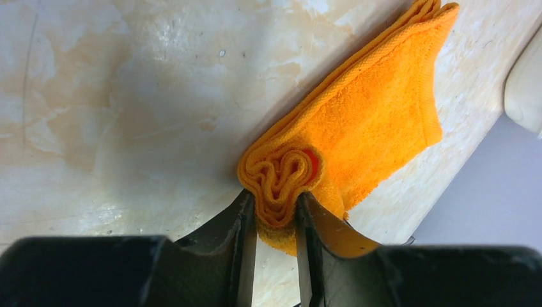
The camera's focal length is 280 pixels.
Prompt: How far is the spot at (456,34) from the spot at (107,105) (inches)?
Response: 9.9 inches

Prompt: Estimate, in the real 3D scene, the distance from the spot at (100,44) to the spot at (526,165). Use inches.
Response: 32.4 inches

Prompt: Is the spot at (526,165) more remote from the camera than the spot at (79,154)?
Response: yes

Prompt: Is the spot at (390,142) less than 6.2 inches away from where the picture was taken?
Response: no

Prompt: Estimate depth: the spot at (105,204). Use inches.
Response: 3.9 inches

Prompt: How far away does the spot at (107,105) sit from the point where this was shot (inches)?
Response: 3.3 inches

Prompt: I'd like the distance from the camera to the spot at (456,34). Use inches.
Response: 8.6 inches

